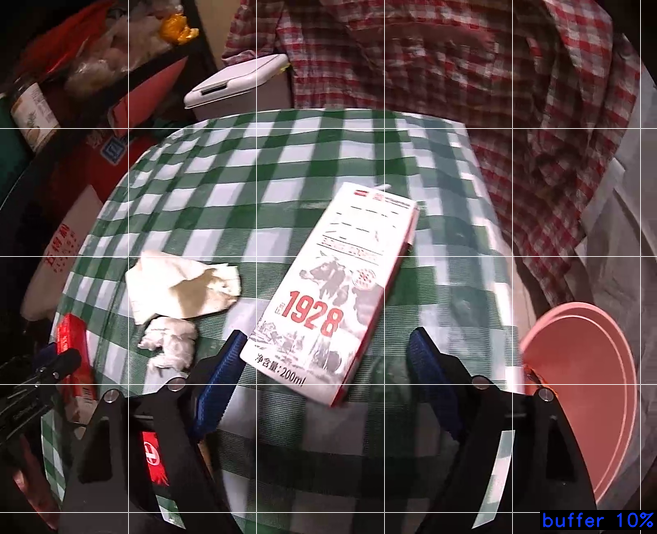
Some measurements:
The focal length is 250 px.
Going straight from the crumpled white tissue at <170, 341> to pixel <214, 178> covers 17.6 centimeters.
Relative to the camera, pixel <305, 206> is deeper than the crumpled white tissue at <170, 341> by 6.7 centimeters.
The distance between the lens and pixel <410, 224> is 13.2 centimeters.
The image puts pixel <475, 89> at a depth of 31.4 centimeters.
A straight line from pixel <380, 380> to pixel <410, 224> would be 8.6 centimeters long.
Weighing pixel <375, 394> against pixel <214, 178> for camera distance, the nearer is pixel <375, 394>.
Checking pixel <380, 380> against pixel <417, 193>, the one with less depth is pixel <380, 380>.
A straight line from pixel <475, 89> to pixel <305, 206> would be 41.8 centimeters long.
